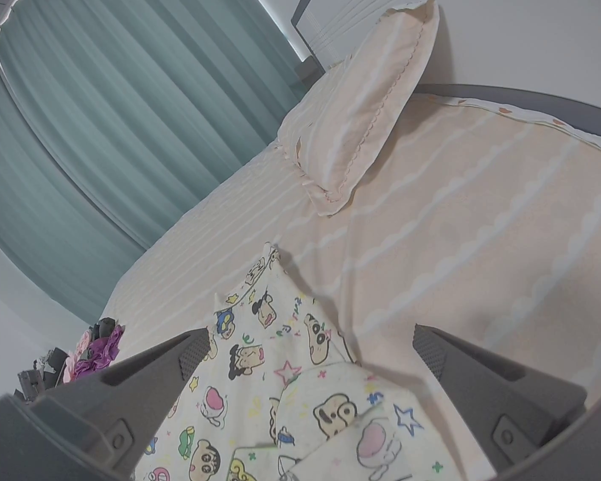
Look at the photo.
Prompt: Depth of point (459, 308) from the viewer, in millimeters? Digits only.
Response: 158

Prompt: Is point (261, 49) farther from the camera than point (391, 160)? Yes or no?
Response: Yes

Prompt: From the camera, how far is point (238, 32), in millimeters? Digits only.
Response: 971

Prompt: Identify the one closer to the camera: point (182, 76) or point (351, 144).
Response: point (351, 144)

